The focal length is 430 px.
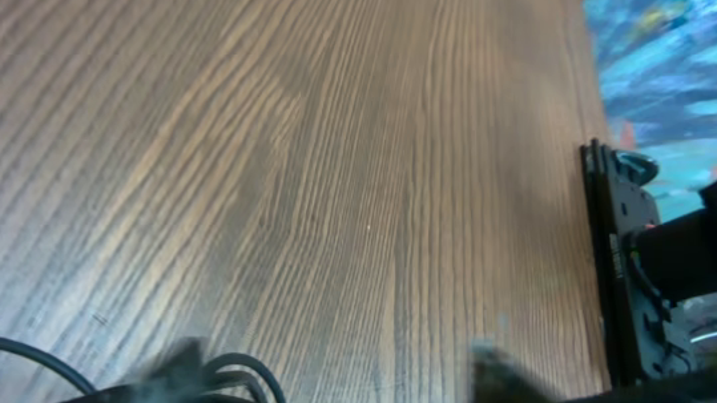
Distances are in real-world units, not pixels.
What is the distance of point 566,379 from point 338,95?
268mm

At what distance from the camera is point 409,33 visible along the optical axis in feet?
1.376

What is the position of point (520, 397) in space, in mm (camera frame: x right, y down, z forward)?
(26, 31, 69)

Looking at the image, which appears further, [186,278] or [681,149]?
[681,149]

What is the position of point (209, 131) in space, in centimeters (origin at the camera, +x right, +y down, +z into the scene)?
(-9.1, -4.3, 26.1)

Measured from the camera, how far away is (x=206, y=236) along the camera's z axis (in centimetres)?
23.0

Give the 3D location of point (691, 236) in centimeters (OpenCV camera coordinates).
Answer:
(24.7, 2.6, 32.7)

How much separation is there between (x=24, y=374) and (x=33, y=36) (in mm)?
180

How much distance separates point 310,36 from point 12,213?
0.789 feet

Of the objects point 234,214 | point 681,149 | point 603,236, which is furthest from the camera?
point 681,149

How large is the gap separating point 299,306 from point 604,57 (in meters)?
0.860

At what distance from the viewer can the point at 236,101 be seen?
11.07 inches

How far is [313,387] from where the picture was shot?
22.2cm

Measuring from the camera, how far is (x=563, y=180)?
436 mm

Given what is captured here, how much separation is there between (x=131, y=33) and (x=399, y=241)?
21.7 cm

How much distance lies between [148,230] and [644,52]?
93.3cm

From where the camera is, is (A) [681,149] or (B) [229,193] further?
(A) [681,149]

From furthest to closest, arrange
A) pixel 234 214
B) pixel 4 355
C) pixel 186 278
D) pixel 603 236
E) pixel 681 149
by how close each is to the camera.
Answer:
pixel 681 149 → pixel 603 236 → pixel 234 214 → pixel 186 278 → pixel 4 355

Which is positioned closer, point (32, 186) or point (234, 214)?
point (32, 186)

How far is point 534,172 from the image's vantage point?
0.416 metres

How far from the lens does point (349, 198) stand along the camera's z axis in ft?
0.956

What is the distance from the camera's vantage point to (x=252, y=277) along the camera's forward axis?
0.233m

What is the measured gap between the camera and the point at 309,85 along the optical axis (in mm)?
321
